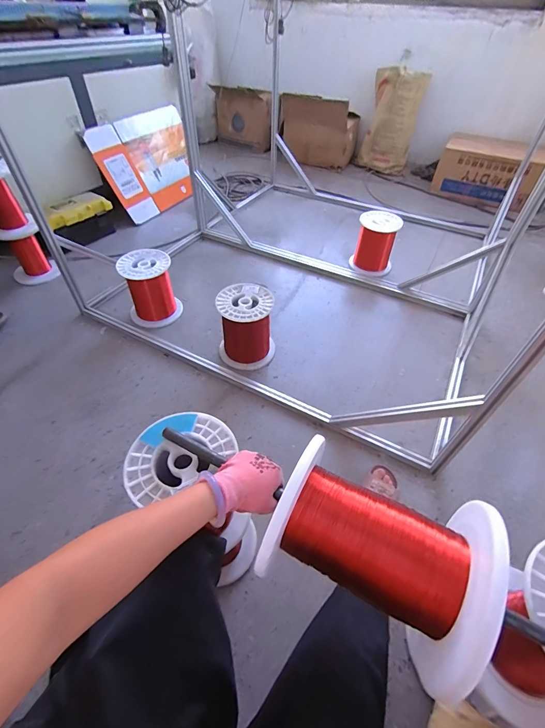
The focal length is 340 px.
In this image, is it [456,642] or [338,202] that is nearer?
[456,642]

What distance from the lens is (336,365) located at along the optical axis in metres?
1.253

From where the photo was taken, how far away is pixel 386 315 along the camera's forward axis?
57.39 inches

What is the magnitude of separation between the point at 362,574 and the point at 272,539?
0.114 m

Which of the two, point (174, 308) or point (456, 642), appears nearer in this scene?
point (456, 642)

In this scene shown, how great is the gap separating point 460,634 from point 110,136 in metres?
2.313

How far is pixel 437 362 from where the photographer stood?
124.1 cm

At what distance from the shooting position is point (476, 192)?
217.7cm

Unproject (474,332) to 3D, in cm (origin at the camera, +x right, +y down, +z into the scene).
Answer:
(73.2, -11.5, 122.3)

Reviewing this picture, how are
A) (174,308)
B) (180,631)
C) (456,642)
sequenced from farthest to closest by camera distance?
(174,308) → (180,631) → (456,642)

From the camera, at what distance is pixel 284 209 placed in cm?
203.6

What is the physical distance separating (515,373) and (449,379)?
55.9 centimetres

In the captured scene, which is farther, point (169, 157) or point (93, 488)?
point (169, 157)

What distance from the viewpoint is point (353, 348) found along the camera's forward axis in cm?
131.1

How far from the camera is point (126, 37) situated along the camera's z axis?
1718 mm

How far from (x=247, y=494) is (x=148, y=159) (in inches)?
85.41

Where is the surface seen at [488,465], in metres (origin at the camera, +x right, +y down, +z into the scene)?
(0.626, 0.294, 0.975)

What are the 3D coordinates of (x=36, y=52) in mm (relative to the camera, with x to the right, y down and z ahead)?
(-979, -1293, 1399)

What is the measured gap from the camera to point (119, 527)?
33.1cm

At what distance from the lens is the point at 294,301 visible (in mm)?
1503

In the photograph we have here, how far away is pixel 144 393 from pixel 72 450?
0.860 feet

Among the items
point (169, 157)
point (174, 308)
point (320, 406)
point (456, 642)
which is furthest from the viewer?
point (169, 157)

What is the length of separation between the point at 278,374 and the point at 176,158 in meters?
1.660
